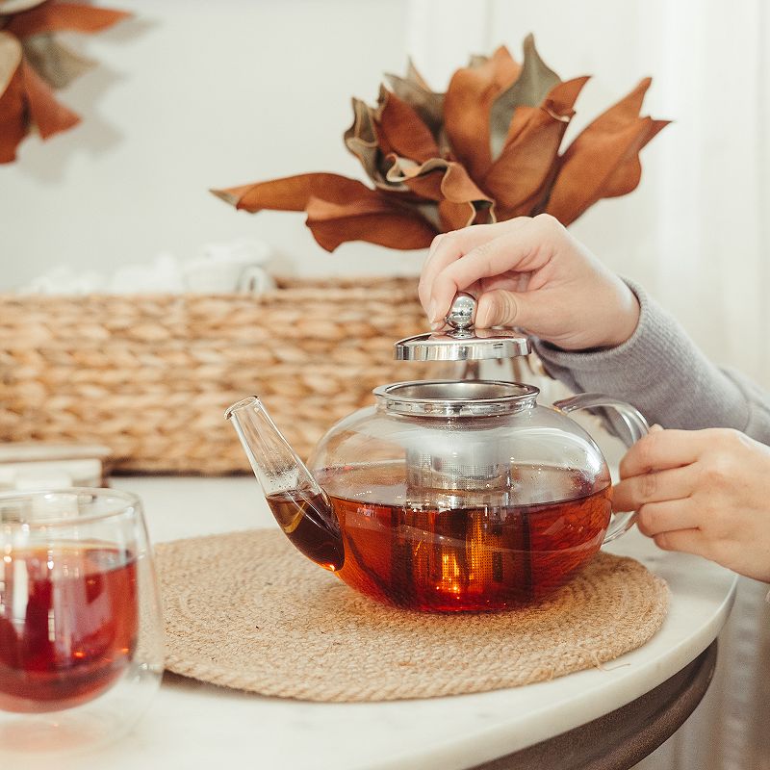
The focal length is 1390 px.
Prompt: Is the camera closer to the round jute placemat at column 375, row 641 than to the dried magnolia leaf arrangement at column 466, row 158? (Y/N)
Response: Y

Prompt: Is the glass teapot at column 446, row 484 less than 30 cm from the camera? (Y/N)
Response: N

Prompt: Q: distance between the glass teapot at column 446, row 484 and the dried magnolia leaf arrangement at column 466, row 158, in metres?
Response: 0.401 m

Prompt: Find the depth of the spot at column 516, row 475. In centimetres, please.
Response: 67.7 cm

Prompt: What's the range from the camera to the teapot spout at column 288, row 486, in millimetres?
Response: 694 mm

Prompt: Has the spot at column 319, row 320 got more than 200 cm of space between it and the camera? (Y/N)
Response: N

